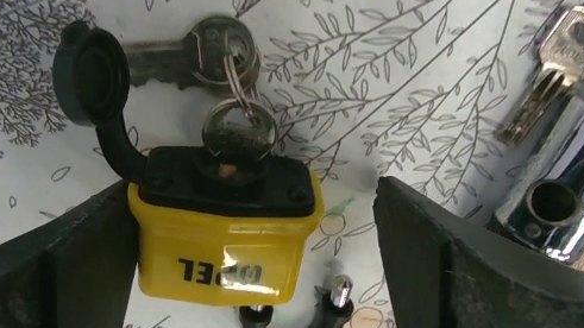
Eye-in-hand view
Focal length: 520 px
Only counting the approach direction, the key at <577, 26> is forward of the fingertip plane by 2.3 centimeters.
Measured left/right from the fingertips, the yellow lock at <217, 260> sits 1.1 centimeters to the left.
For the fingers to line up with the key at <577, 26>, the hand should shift 8.3 centimeters to the right.
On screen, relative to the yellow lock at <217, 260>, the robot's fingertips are higher.
